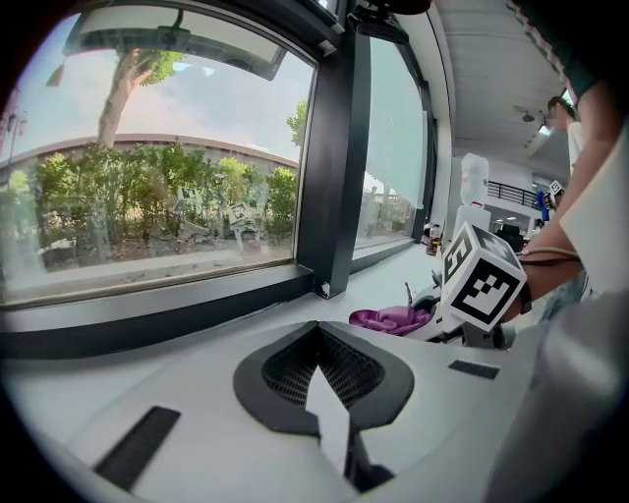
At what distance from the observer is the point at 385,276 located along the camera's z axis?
0.484 m

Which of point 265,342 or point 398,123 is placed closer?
point 265,342

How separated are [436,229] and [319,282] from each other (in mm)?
1133

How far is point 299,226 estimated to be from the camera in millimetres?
350

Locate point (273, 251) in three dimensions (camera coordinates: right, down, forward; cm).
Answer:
(-10.1, 0.5, 34.6)

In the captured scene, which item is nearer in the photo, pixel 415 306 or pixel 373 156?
pixel 415 306

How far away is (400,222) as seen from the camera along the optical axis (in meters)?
1.061

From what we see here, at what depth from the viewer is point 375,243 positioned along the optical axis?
2.533 ft

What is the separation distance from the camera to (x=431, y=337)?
0.131 metres

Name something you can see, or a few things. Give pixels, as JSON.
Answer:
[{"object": "dark band", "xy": [148, 315]}]

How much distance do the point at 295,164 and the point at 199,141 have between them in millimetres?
207

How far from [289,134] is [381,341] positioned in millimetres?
398

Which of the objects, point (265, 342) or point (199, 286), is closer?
point (265, 342)

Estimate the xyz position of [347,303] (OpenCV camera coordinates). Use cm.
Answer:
(6.9, 11.7, 31.1)

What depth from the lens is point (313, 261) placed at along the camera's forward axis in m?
0.329

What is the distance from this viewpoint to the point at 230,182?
24.0cm

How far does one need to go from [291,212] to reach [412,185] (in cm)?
129.5

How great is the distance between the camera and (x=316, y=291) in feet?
1.079
